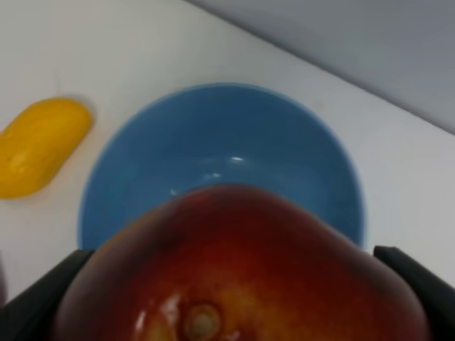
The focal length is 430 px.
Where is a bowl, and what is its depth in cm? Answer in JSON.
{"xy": [202, 135], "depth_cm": 37.3}
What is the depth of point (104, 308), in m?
0.081
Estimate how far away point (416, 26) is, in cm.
29.0
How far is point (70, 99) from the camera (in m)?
0.442
